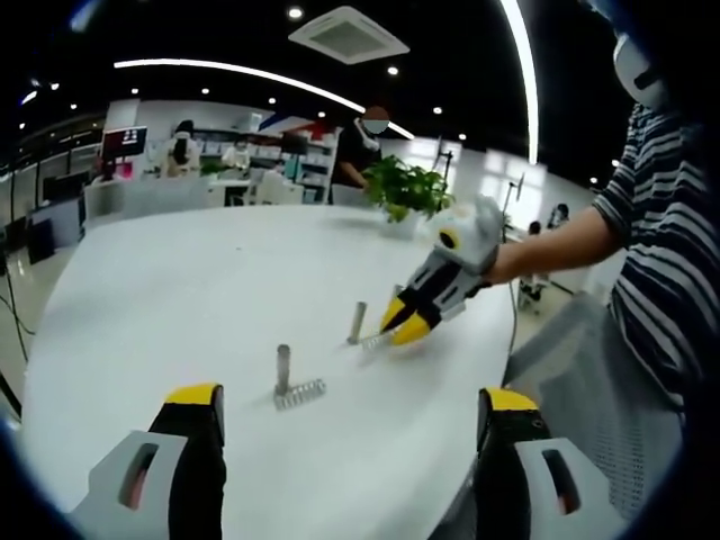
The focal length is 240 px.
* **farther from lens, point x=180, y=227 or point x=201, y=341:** Point x=180, y=227.
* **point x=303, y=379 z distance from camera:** 229 mm.
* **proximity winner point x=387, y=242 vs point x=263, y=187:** Point x=387, y=242.
